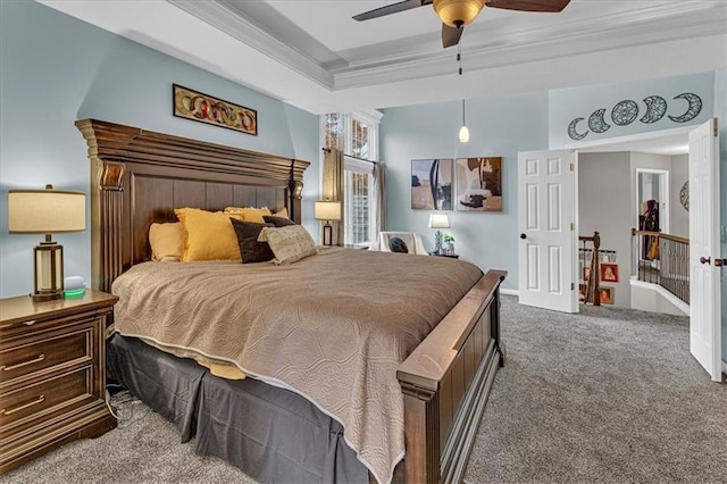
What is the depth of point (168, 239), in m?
2.924
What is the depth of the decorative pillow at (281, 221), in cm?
337.7
